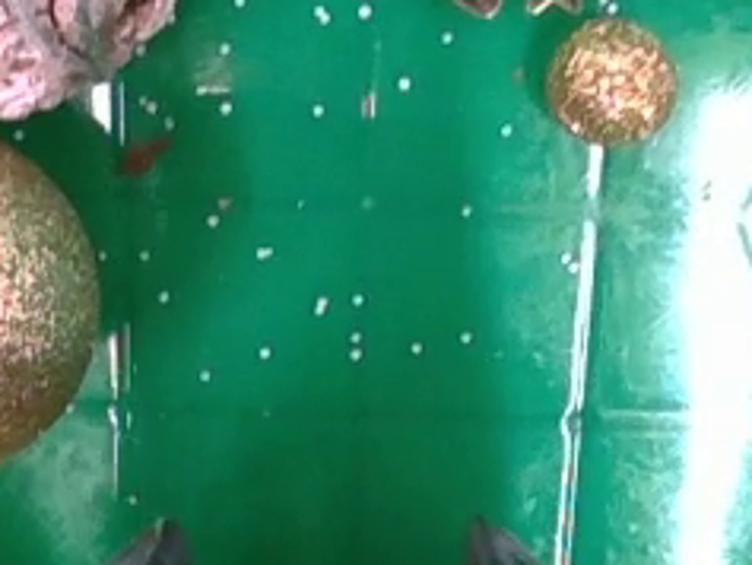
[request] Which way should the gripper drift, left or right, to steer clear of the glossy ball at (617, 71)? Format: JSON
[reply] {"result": "left"}
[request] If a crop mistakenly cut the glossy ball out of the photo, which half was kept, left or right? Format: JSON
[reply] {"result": "left"}
